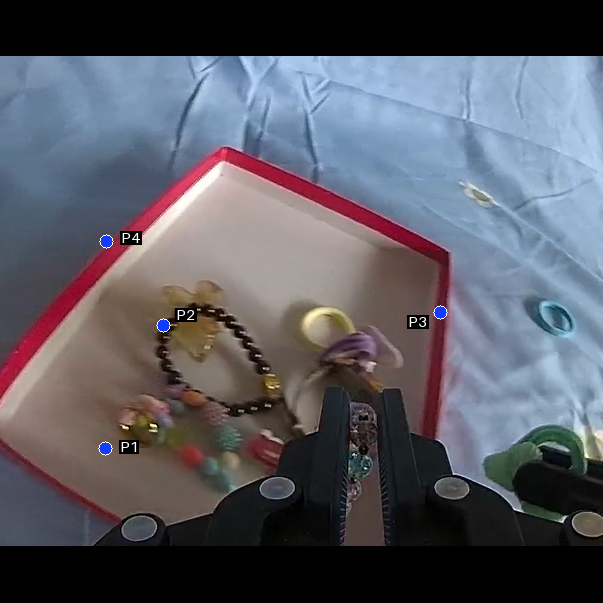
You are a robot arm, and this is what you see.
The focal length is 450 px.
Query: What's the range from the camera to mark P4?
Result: 298 mm
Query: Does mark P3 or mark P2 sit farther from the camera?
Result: mark P3
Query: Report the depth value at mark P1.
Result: 196 mm
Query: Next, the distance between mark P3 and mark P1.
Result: 238 mm
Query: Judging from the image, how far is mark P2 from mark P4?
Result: 108 mm
